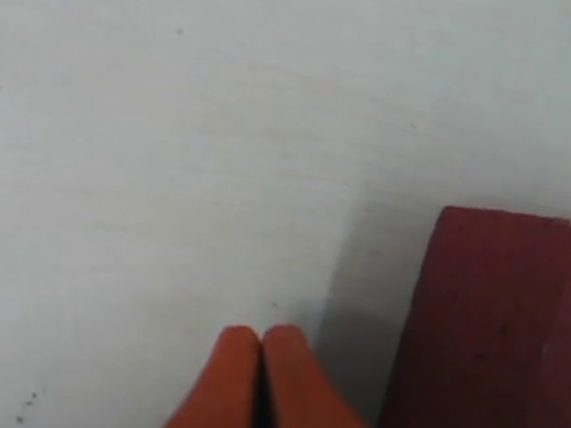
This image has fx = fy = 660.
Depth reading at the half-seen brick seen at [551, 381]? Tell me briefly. Estimated at 10.9 cm.
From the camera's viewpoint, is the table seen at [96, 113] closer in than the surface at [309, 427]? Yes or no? no
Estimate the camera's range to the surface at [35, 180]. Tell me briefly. Roughly 13.6 cm.
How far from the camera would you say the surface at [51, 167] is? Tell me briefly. 13.7 cm, roughly.
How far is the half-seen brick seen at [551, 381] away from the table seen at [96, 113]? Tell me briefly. About 10.0 cm.
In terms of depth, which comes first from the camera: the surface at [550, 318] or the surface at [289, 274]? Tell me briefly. The surface at [550, 318] is nearer the lens.
